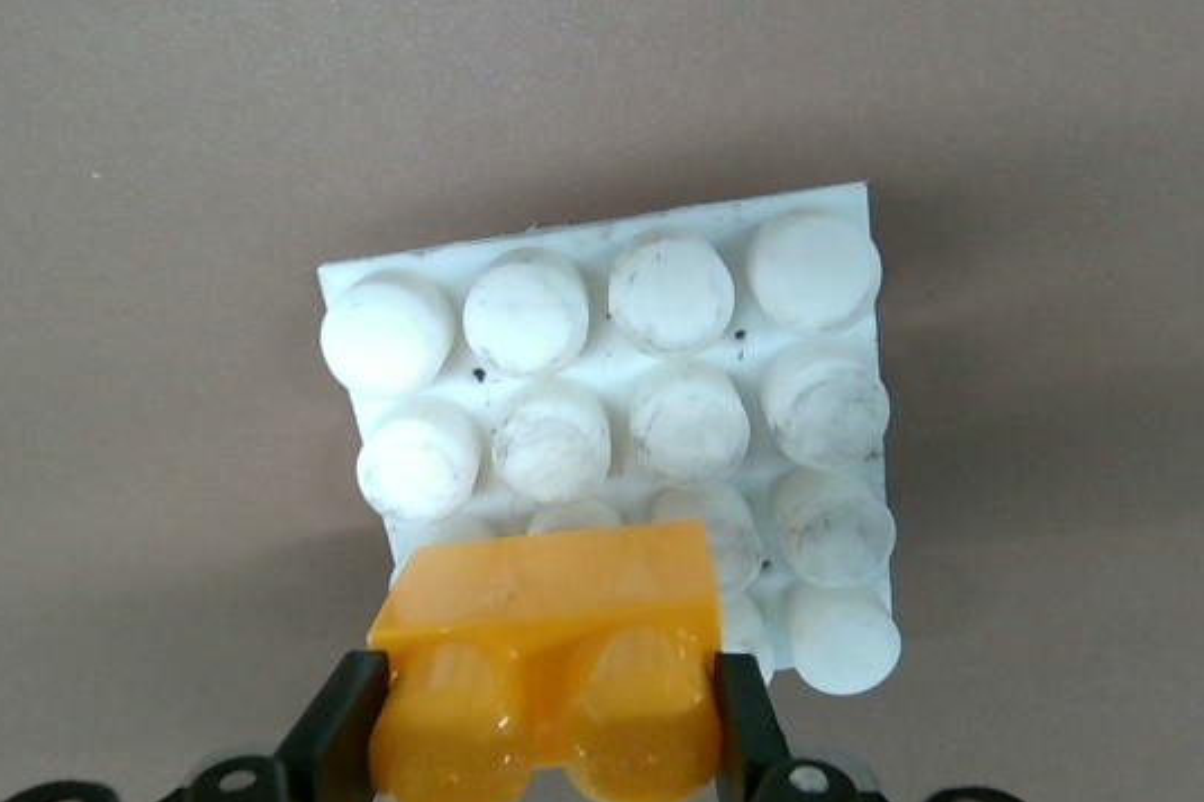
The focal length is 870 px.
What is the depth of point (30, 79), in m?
0.192
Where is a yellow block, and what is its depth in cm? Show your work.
Location: (544, 650)
Edges: (390, 692), (710, 663)
Apparent span = √((710 - 390)² + (692 - 663)²) = 321 px
Physical span ≈ 5.4 cm
Distance from the camera = focal length × physical span / apparent span = 870 × 5.4 / 321 = 14.6 cm
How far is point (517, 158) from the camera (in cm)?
20.0
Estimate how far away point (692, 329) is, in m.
0.188
